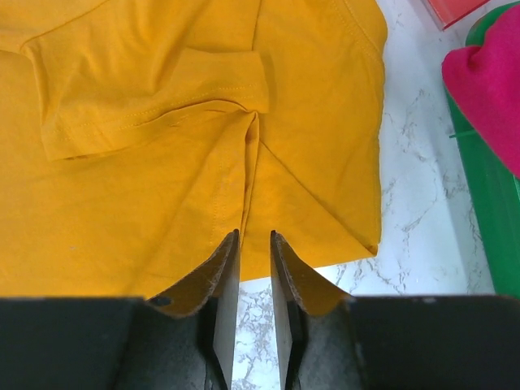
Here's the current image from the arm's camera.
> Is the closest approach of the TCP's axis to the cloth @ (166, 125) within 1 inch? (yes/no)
no
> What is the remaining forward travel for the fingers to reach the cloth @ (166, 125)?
4.0 inches
